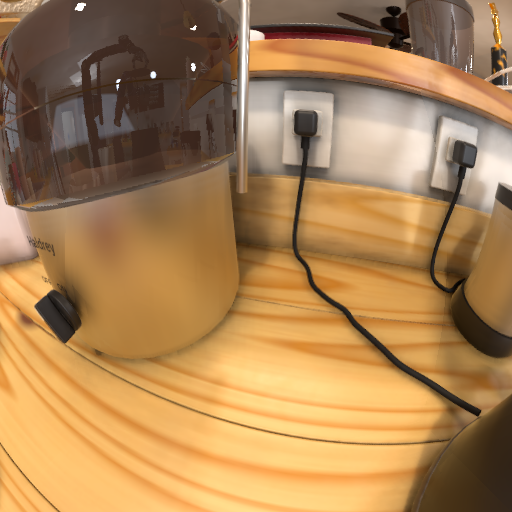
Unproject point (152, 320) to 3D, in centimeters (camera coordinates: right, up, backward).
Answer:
(-7.6, -4.8, -16.4)

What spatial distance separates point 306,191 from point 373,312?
0.536 ft

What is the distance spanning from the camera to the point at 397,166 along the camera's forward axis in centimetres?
25.8

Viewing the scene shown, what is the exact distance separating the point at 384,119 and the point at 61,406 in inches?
17.43

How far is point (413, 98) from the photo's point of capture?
0.678 feet

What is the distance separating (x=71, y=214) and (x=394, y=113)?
332mm

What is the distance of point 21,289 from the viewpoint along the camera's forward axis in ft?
0.808

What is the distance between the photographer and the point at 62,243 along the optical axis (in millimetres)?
120

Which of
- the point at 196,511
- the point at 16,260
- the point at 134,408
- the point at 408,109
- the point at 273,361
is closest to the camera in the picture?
the point at 196,511

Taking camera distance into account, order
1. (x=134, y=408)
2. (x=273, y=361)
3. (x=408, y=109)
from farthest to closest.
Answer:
(x=408, y=109) → (x=273, y=361) → (x=134, y=408)

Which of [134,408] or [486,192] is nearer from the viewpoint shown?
[134,408]

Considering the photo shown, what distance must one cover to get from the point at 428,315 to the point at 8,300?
1.843ft

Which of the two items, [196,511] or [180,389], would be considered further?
[180,389]

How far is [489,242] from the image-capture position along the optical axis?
0.162m

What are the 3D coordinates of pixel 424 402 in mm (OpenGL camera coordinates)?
(136, -118, -138)

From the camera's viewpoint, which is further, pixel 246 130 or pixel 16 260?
pixel 16 260

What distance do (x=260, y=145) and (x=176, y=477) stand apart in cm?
34.8

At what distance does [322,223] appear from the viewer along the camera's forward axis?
12.07 inches

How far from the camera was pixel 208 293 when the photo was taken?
0.192 meters

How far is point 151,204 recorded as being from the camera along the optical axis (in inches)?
5.19

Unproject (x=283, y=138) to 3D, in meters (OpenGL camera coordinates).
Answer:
(0.034, 0.144, -0.273)

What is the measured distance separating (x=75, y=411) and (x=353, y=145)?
1.299ft

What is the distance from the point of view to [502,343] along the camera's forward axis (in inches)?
5.59
